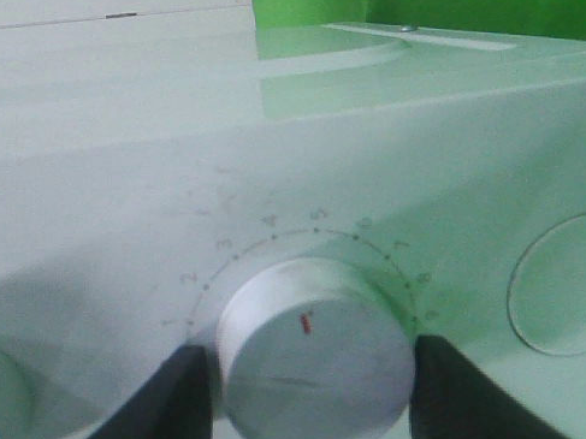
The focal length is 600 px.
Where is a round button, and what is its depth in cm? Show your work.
Location: (317, 361)
Edge pixels: (223, 372), (408, 339)
Apparent size = √((408 − 223)² + (372 − 339)²) = 188 px
Actual size ≈ 3.4 cm
Distance = focal length × actual size / apparent size = 600 × 3.4 / 188 = 10.9 cm
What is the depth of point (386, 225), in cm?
11.8
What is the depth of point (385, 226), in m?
0.118
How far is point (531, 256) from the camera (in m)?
0.125
